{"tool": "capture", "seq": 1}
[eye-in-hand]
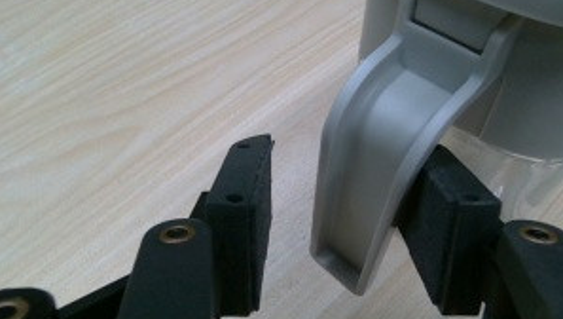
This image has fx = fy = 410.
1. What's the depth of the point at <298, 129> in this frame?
around 19.8 cm
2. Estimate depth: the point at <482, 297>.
around 7.8 cm
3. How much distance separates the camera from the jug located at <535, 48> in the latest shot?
around 7.6 cm
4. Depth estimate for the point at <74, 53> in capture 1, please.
around 24.1 cm
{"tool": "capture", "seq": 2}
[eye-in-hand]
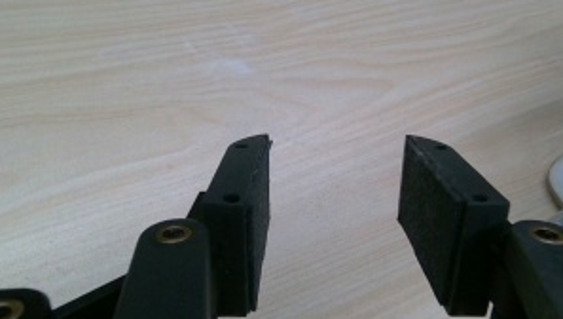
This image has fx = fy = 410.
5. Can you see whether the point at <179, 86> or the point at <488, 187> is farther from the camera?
the point at <179, 86>
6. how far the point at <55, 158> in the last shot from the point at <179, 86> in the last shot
around 6.8 cm
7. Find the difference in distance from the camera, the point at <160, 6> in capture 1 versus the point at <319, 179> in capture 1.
around 16.2 cm
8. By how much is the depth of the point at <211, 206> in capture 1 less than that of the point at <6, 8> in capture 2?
15.2 cm
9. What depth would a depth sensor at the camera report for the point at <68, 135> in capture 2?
around 19.7 cm
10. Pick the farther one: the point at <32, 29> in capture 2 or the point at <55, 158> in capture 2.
the point at <32, 29> in capture 2
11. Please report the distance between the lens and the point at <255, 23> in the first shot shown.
around 24.9 cm
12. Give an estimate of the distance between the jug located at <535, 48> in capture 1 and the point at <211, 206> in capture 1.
around 7.0 cm
